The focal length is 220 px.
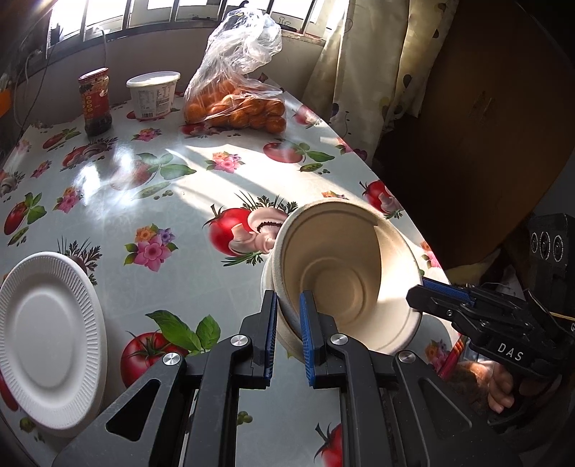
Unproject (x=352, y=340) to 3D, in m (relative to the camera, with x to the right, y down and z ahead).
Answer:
(0.026, 0.039, 0.078)

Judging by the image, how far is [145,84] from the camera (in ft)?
0.887

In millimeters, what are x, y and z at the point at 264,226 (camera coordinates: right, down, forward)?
(-25, -17, 251)

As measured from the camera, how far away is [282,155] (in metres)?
0.353

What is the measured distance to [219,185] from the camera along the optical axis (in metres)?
0.273

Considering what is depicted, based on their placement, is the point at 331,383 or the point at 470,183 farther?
the point at 470,183

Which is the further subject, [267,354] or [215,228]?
[215,228]

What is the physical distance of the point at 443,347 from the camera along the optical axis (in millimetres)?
211

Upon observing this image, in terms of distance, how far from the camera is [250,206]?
0.264 m

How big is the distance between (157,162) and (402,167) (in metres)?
0.984

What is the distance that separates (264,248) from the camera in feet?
0.769

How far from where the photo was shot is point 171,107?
1.211 ft

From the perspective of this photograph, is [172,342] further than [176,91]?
No

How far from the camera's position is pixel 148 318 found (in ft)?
0.517

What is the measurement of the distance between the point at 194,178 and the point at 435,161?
94.4 cm

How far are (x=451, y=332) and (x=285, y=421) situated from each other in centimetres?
25.1

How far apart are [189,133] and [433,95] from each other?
0.966 meters
